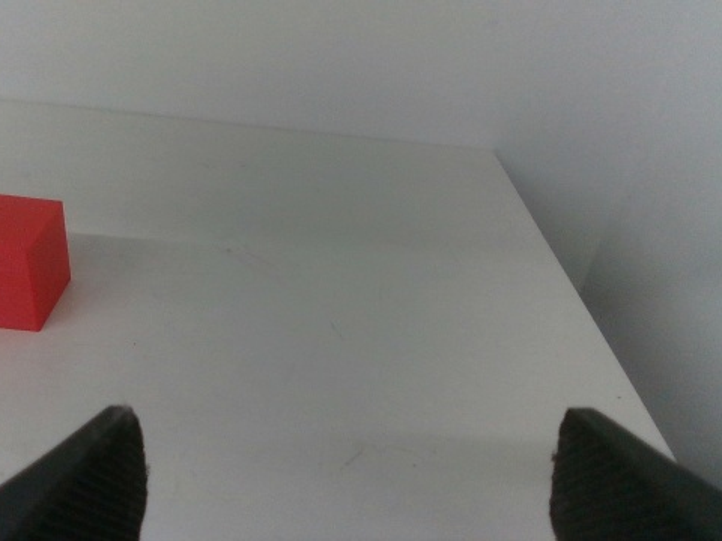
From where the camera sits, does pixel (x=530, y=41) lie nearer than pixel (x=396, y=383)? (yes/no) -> no
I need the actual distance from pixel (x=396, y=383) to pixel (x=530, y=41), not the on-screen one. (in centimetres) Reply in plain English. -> approx 38.3 centimeters
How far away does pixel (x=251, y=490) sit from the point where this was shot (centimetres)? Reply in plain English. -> About 28.5 centimeters from the camera.
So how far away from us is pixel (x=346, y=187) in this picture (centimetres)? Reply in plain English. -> Estimated at 54.2 centimeters.
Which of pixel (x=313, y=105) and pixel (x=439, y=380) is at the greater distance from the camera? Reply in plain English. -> Pixel (x=313, y=105) sits farther back.
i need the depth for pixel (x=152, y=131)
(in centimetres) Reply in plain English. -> The camera is 56.2 centimeters from pixel (x=152, y=131).
